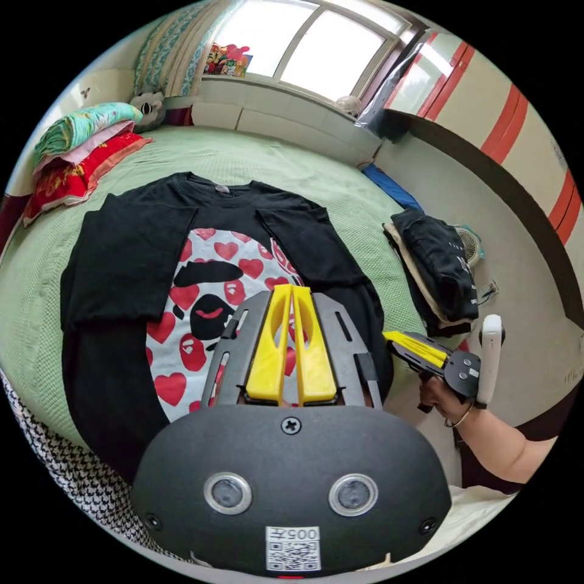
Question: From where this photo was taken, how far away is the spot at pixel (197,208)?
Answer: The depth is 32.9 cm.

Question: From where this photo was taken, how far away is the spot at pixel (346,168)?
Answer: The depth is 140.8 cm.

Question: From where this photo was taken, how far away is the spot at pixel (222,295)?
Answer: The depth is 28.7 cm.

